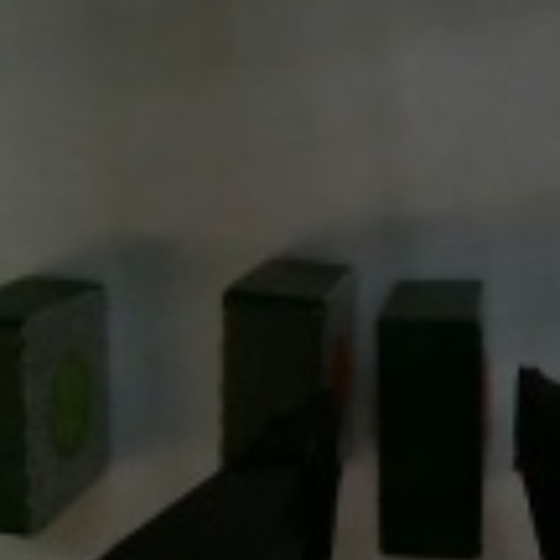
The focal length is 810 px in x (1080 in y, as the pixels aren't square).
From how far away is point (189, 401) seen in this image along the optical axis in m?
0.207

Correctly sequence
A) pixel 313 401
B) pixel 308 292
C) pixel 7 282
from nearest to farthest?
pixel 313 401
pixel 308 292
pixel 7 282

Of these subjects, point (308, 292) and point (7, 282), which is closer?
point (308, 292)

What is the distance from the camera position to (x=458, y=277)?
187 millimetres

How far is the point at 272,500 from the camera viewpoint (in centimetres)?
10.1

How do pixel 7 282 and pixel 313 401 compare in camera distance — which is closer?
pixel 313 401

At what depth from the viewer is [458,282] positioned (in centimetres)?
18.4

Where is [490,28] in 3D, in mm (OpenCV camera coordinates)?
(47, -42, 180)

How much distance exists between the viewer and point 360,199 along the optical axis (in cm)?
19.1

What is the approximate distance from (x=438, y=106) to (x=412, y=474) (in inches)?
2.57

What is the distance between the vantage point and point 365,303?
193mm

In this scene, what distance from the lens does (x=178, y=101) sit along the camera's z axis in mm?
199

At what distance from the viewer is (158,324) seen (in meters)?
0.207

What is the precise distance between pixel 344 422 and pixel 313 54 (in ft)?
0.214

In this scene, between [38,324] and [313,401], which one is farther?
[38,324]

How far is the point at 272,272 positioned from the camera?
18.3cm

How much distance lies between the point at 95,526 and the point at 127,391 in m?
0.029

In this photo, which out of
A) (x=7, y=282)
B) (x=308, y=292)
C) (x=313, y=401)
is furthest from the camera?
(x=7, y=282)

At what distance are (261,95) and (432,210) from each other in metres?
0.045

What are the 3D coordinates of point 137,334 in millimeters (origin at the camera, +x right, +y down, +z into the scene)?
(-35, 10, 208)

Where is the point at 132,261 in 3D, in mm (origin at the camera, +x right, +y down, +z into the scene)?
(-36, -3, 207)

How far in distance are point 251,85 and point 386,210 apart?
0.039m

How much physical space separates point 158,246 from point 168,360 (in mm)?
21
